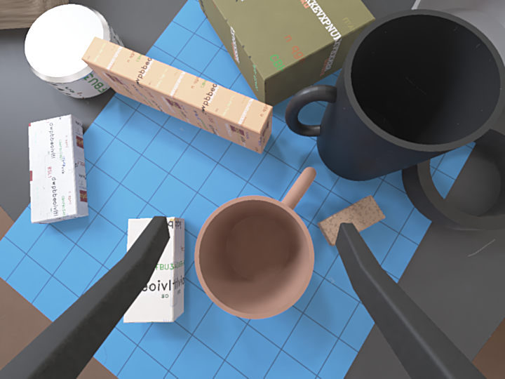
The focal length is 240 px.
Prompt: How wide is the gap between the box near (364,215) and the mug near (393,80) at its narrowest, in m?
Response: 0.014 meters

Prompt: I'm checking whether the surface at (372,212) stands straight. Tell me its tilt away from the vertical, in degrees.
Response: 90°

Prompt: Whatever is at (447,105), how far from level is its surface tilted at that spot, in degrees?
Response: 88°

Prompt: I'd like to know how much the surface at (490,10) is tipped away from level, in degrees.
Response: 52°

